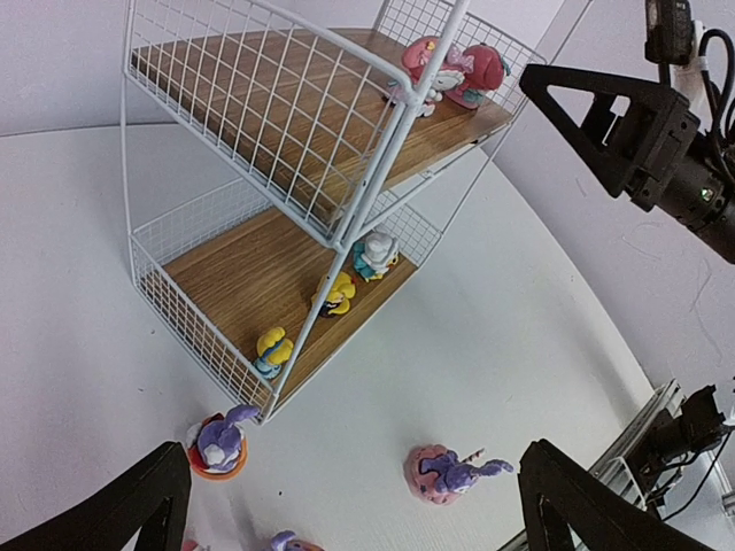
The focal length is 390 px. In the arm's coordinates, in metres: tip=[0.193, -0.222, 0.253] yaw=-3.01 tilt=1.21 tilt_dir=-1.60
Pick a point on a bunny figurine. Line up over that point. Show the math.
Bunny figurine: at (222, 442)
Spot straight below the gripper: (238, 522)
Offset right in the picture ≈ -0.026 m
Offset up in the picture ≈ 0.048 m
Picture right, in the arm's axes = (cos(yaw), sin(yaw)) = (cos(-3.01), sin(-3.01)) = (-0.991, -0.131)
Picture up, in the arm's axes = (-sin(yaw), cos(yaw)) = (0.131, -0.991)
Move = offset right * picture right + offset up * picture up = -0.026 * (-0.991, -0.131) + 0.048 * (0.131, -0.991) = (0.032, -0.044) m
New position = tip + move = (0.193, -0.222) + (0.032, -0.044) = (0.225, -0.266) m
Length of the move = sqrt(0.032^2 + (-0.044)^2) = 0.054 m
Lined up before the move (within 0.02 m)? 0.054 >= 0.02, so no
